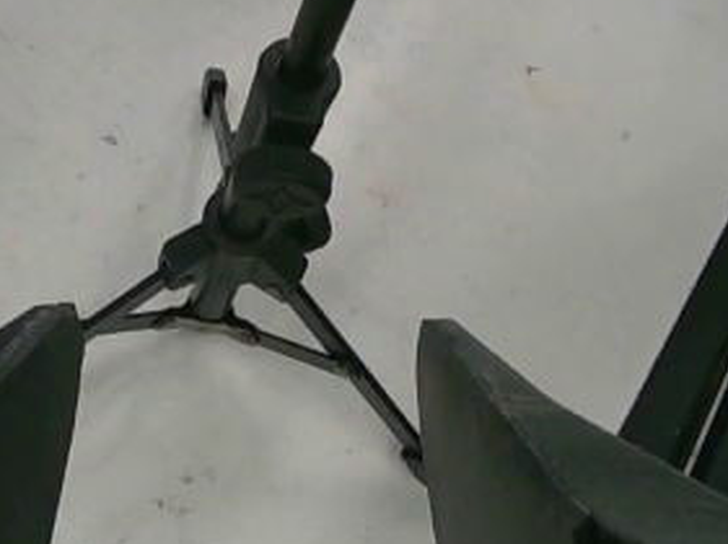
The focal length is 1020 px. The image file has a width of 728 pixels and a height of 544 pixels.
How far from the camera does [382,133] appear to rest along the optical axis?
1.388 feet

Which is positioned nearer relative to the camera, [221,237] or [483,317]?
[221,237]

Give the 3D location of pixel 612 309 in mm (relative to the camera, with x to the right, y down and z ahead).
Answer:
(99, 15, 420)

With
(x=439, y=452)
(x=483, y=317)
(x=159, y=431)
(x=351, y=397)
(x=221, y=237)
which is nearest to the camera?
(x=439, y=452)

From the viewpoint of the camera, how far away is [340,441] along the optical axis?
1.199 ft

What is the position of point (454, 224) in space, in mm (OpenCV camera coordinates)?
(36, -20, 415)

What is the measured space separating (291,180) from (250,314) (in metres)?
0.16

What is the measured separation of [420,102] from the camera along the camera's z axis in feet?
1.43

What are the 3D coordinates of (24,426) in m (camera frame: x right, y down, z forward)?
(-0.041, 0.019, 0.121)

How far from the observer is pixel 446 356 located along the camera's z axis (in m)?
0.13

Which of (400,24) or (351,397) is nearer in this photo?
(351,397)

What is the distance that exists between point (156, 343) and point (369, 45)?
16.6cm

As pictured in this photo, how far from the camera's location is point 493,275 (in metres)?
0.41

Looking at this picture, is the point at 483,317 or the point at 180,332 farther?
the point at 483,317

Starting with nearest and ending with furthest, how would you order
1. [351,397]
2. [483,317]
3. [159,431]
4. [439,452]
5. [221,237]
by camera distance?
[439,452], [221,237], [159,431], [351,397], [483,317]

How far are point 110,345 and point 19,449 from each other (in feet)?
0.79

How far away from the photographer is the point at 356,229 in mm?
401

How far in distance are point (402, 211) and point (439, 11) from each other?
10.6cm

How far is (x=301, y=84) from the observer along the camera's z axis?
0.22 metres

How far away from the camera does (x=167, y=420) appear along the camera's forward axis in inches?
13.76

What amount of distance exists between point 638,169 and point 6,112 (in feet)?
0.88

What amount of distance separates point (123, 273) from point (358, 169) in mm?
106

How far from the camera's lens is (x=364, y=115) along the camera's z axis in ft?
1.39
